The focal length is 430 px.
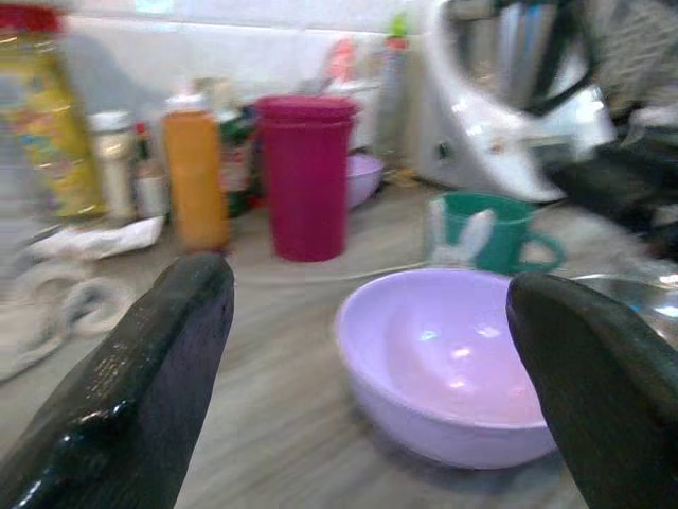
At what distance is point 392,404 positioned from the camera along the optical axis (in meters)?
0.199

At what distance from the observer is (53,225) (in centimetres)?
51.4

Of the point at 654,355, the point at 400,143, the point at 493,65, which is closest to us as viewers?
the point at 654,355

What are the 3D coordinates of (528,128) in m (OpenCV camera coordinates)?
(0.283, -0.191, 0.654)

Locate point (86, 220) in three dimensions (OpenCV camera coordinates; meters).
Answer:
(-0.321, -0.042, 0.533)

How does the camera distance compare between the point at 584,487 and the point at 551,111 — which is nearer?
the point at 584,487

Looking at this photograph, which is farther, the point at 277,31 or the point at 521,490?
the point at 277,31

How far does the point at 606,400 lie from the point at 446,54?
2.236 feet

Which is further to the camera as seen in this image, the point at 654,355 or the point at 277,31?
the point at 277,31

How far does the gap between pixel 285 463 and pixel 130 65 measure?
1.876 feet

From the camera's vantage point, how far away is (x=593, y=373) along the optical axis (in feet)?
0.234

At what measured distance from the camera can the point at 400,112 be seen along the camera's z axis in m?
0.773

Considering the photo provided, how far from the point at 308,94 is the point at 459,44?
249 millimetres

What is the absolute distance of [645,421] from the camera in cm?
6.1

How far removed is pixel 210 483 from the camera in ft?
0.733

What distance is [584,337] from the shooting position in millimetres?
74

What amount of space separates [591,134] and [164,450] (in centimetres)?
79.9

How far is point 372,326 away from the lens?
280mm

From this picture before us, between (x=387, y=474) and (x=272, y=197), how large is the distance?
11.69 inches

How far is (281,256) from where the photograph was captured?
0.472 meters

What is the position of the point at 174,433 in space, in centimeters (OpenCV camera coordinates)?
(-2.7, 2.9, 6.9)

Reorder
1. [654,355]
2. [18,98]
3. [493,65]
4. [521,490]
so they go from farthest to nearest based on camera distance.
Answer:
[493,65] > [18,98] > [521,490] > [654,355]

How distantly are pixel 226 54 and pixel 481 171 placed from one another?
1.369 ft
